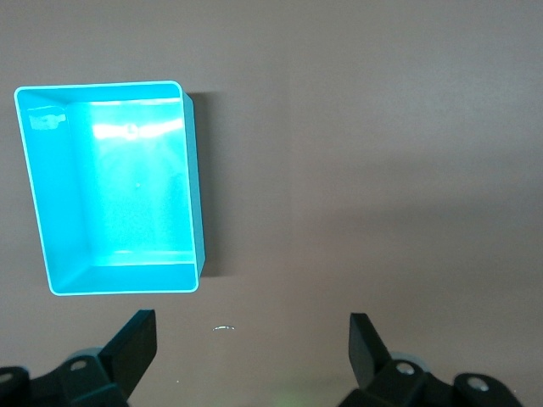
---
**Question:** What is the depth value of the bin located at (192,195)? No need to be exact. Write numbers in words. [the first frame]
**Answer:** Fifty-two centimetres.

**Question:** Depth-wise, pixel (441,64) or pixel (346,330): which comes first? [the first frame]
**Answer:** Pixel (441,64).

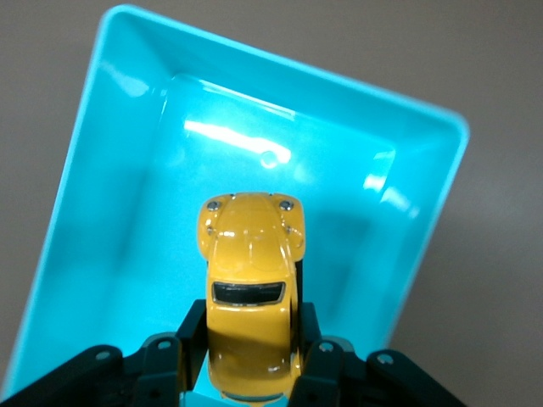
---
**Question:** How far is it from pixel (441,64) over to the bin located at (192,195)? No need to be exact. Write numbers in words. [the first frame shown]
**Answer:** Forty-seven centimetres.

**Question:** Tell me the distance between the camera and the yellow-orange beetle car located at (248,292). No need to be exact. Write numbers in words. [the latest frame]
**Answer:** Fourteen centimetres.

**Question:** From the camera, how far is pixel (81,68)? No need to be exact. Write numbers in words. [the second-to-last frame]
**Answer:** Fifty-five centimetres.

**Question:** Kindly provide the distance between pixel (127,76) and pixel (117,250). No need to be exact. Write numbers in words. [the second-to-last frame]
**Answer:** Thirty-one centimetres.

